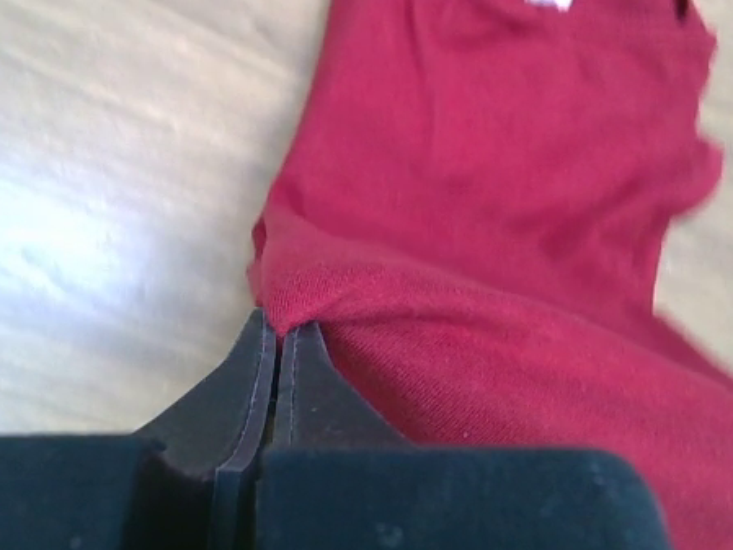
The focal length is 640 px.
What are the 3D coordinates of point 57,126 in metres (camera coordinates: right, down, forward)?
(-0.140, -0.067, 0.276)

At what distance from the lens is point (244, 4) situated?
0.315 meters

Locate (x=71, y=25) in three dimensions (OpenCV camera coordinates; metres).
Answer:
(-0.138, -0.117, 0.283)

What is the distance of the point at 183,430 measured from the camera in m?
0.080

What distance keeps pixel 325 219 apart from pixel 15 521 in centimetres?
26.3

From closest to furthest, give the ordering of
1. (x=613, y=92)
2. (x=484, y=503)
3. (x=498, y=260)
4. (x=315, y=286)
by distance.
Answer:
(x=484, y=503), (x=315, y=286), (x=498, y=260), (x=613, y=92)

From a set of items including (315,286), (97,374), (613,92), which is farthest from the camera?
(613,92)

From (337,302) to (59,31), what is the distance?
0.225m

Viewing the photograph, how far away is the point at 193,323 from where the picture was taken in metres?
0.287

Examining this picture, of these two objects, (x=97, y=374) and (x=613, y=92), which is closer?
(x=97, y=374)

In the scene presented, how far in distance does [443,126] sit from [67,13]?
0.629ft

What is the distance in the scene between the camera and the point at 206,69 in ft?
0.995

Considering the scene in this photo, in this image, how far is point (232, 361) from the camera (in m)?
0.110

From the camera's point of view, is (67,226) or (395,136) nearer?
(67,226)

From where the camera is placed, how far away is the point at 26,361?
0.853 feet

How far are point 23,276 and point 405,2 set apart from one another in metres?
0.231

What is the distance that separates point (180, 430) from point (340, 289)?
0.072 m

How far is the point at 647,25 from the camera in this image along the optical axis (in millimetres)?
391

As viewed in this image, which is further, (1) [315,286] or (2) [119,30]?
(2) [119,30]

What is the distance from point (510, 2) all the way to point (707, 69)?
0.141 m

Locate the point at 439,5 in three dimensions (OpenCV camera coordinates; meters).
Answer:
(0.039, -0.145, 0.343)

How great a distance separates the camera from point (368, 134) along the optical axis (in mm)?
313

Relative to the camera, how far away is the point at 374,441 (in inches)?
3.06
